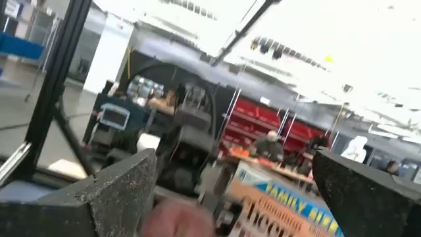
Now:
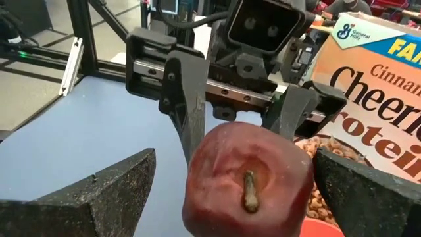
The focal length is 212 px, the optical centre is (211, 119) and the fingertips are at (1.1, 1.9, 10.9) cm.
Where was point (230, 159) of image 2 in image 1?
out of view
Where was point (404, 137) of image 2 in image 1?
out of view
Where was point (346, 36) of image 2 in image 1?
[243, 178]
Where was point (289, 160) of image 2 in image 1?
out of view
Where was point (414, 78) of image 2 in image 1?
[280, 210]
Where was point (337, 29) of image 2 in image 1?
[238, 173]
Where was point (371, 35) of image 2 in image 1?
[255, 179]
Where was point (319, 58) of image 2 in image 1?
[230, 189]
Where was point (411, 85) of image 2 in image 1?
[280, 215]
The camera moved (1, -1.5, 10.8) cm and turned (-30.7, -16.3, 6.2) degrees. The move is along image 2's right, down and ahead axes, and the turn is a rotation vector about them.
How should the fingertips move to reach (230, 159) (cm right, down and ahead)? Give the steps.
Same point in image 1: out of view, so can't triangulate
Depth by eye: about 9.0 cm
Right of the camera = (x - centre x) * depth / focal length = (230 - 211) * 9.0 / 212 = 0.8 cm
Down from the camera = (y - centre y) * depth / focal length = (159 - 119) * 9.0 / 212 = 1.7 cm
Offset = (right, down, depth) - fingertips = (0.8, 1.7, 9.0) - (1.1, 1.9, 10.9) = (-0.3, -0.2, -1.9) cm
Would the fingertips close on that exact spot? yes
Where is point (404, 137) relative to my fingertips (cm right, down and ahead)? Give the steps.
Same point in image 1: out of view, so can't triangulate
Depth by eye: about 23.8 cm
Right of the camera: about 22.0 cm
Down from the camera: about 2.0 cm
Offset = (right, down, depth) - fingertips = (22.0, 2.0, 23.8) - (1.1, 1.9, 10.9) = (20.9, 0.1, 12.9) cm
Would the fingertips close on that exact spot? no
